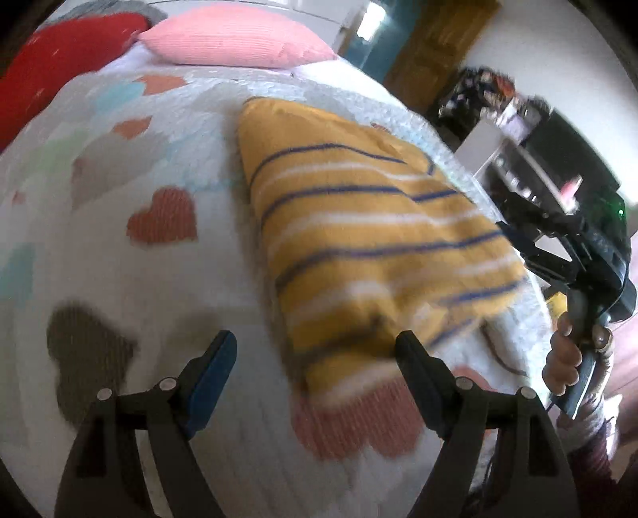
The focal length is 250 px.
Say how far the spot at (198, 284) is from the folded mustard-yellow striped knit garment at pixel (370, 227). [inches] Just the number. 4.6
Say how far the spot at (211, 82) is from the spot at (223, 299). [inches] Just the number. 15.4
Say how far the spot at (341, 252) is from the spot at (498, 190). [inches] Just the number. 73.2
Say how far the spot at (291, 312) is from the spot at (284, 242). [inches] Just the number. 1.7
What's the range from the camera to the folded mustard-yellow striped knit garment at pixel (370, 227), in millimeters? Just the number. 149
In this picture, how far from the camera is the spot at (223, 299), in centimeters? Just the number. 14.6
